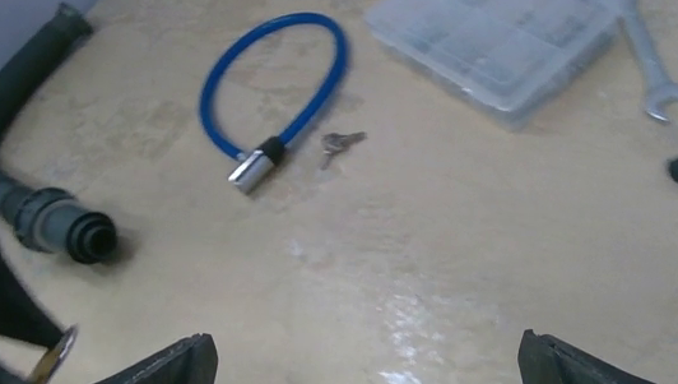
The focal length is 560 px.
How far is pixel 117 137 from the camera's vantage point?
68.9 cm

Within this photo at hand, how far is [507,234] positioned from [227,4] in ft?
1.763

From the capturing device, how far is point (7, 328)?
0.376 metres

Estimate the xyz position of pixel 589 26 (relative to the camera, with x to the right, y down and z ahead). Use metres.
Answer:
(0.204, -0.135, 0.441)

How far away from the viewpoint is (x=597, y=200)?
0.390m

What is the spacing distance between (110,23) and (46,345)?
63.4cm

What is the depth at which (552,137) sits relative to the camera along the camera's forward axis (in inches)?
17.18

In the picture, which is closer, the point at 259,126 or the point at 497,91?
the point at 497,91

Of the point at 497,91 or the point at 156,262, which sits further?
the point at 156,262

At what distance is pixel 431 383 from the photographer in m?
0.364

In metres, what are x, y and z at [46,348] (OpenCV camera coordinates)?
(-0.200, 0.108, 0.386)

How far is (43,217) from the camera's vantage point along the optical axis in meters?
0.556

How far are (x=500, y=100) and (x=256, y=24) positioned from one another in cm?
38.2

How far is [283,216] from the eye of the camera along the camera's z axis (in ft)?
1.659

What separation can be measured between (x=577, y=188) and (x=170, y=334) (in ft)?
1.165

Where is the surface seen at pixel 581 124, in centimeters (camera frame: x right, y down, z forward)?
(19.4, -5.4, 43.1)

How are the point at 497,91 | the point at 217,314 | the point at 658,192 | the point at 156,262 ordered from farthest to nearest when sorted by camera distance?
the point at 156,262 > the point at 217,314 > the point at 497,91 > the point at 658,192

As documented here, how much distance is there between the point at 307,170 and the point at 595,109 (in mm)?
257

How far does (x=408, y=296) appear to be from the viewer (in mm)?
408

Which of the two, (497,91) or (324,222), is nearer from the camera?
(497,91)

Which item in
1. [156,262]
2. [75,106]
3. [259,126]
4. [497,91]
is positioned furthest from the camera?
[75,106]

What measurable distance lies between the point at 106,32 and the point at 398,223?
0.636 m

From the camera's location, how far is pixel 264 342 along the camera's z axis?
0.436 meters
